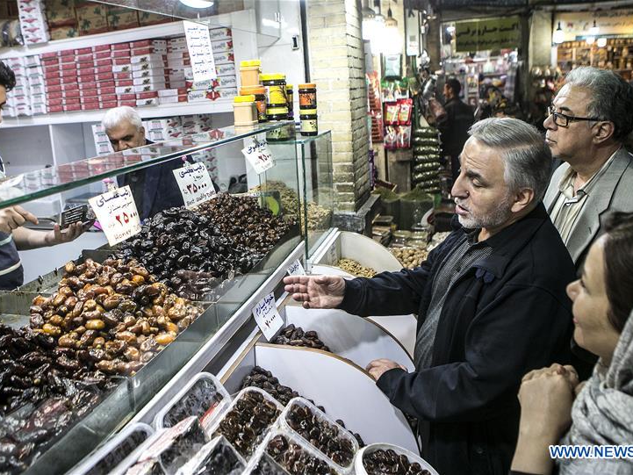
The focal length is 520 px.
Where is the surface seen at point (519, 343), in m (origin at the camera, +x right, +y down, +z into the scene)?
(0.72, 0.38, 1.88)

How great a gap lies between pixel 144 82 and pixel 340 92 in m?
2.07

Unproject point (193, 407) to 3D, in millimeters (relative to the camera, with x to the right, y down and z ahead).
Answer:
(-446, 617, 1856)

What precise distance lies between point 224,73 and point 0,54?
2.79m

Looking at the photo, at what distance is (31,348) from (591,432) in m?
1.66

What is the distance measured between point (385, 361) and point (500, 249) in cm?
71

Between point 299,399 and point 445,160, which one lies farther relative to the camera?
point 445,160

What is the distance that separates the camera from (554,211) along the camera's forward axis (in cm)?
313

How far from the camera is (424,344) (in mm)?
2320

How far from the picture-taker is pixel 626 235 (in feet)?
3.85

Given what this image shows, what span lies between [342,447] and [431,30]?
12576mm

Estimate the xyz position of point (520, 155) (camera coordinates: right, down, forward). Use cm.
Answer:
(78, -31, 202)

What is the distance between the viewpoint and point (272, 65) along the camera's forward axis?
5.12m

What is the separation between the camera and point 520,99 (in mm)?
15844

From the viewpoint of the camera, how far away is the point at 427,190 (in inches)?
342

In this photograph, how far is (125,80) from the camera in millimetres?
5426

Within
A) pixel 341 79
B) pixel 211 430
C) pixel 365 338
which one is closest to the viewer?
pixel 211 430

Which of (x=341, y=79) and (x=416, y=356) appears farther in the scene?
(x=341, y=79)

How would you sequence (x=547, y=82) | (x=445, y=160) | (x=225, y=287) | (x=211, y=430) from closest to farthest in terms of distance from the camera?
(x=211, y=430) → (x=225, y=287) → (x=445, y=160) → (x=547, y=82)

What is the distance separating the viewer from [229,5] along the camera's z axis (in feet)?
15.2

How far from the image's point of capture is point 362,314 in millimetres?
2688

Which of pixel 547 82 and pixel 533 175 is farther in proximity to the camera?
pixel 547 82

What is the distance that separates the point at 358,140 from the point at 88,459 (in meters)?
4.77
